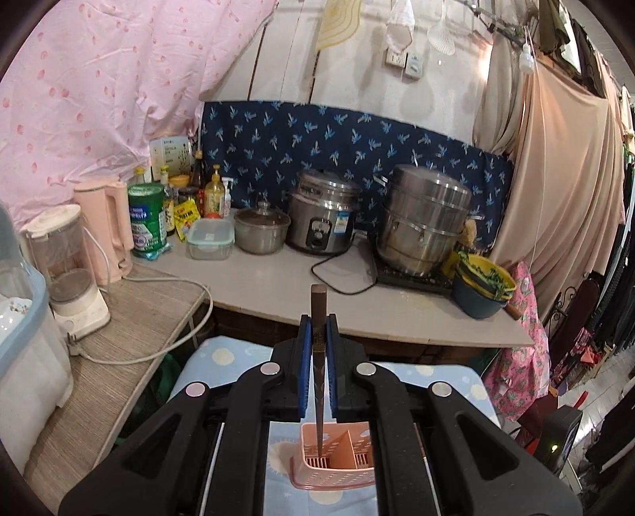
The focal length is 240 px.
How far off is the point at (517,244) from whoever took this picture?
The range from the camera to the point at (517,244) is 33.9 inches.
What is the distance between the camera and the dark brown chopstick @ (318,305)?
The picture puts the dark brown chopstick @ (318,305) at a depth of 4.4 inches.
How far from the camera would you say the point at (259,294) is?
The distance from the camera to the point at (259,294) comes out to 23.7 inches.
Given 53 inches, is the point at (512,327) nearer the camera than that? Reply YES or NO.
YES.
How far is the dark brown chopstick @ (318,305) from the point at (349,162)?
Taking depth into account, the dark brown chopstick @ (318,305) and the point at (349,162) are 36.8 inches apart.
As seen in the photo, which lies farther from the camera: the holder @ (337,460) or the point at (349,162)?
From the camera's viewpoint, the farther of the holder @ (337,460) and the point at (349,162) is the point at (349,162).
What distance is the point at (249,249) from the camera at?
Measured from the camera, the point at (249,249) is 30.3 inches away.
